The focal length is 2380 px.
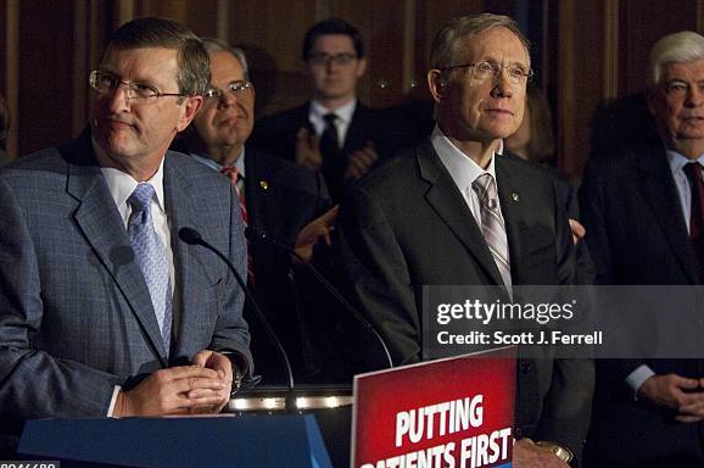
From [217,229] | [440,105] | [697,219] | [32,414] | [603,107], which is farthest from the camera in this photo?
[603,107]

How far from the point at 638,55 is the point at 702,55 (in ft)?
4.07

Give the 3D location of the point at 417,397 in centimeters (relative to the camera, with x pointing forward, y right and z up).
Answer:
(346, 9, -24)

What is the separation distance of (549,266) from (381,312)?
0.64 metres

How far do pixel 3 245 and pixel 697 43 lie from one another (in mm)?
3836

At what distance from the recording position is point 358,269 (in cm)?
534

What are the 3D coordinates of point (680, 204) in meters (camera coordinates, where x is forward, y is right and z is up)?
(7.35, 1.01, 0.09)

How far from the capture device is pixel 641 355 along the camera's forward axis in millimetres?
7138

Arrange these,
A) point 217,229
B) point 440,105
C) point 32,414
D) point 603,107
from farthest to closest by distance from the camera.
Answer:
point 603,107, point 440,105, point 217,229, point 32,414

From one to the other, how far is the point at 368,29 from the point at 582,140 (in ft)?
2.97

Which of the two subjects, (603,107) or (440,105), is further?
(603,107)

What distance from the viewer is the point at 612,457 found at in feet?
23.5

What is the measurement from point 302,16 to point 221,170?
204 cm

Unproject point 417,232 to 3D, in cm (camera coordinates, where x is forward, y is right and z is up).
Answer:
(547, 15, 0)

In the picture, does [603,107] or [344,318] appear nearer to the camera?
[344,318]

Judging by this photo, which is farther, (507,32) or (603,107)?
(603,107)

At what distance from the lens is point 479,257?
18.0ft

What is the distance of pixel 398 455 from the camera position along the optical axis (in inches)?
133

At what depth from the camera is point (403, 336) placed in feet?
17.4

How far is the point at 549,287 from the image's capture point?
5722mm

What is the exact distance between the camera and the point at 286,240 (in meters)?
6.80

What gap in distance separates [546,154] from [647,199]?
644mm

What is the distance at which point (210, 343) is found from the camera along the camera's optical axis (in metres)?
4.85
